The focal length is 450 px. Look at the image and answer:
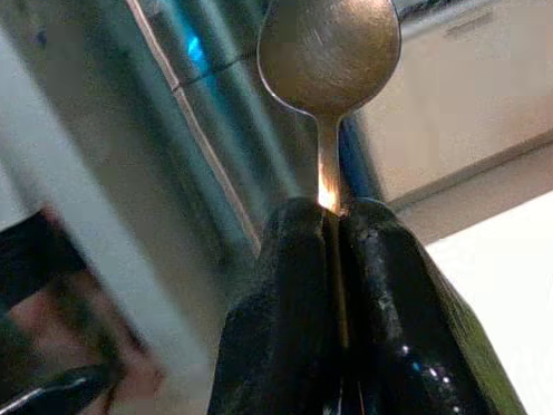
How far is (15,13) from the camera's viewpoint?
105.6 centimetres

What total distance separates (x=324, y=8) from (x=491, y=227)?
11.66 inches

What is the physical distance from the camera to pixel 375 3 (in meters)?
0.123

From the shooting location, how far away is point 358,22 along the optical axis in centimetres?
12.4

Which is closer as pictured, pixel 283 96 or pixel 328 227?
pixel 328 227

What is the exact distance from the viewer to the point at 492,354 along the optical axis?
6.3cm

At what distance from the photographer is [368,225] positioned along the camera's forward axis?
0.079m

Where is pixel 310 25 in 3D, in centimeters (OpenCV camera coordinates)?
(1.0, -5.2, 12.7)

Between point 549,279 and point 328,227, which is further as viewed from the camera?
point 549,279

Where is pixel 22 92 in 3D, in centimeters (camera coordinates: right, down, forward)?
(-57.4, -26.2, 103.5)

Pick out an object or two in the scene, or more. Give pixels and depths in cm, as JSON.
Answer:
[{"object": "metal spoon", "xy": [331, 30], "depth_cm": 12.5}]

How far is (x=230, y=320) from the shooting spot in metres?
0.067

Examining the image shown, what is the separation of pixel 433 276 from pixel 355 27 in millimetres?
84

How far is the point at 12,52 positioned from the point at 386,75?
3.643 ft

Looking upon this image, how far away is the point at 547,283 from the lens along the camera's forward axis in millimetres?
283

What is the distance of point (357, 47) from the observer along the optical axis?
4.88 inches

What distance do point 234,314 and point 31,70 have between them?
1.160 meters

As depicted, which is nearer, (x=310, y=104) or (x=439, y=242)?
(x=310, y=104)
